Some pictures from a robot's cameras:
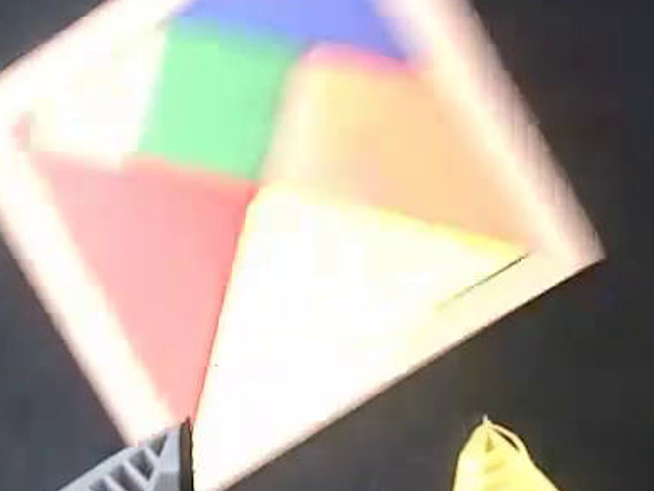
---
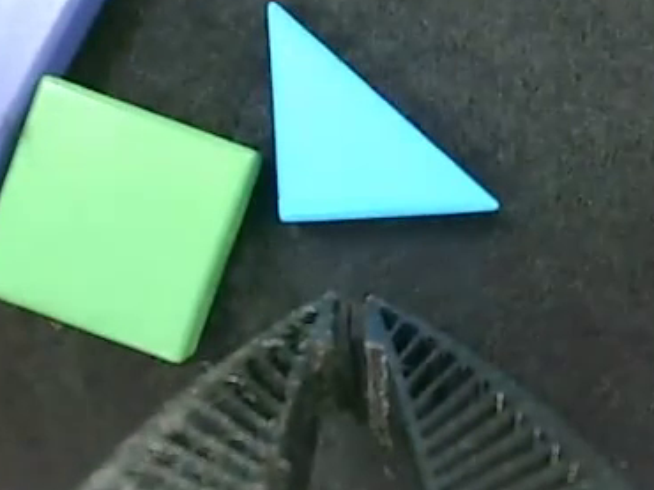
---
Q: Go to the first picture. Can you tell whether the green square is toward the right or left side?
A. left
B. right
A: A
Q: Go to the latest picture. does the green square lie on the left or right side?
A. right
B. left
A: B
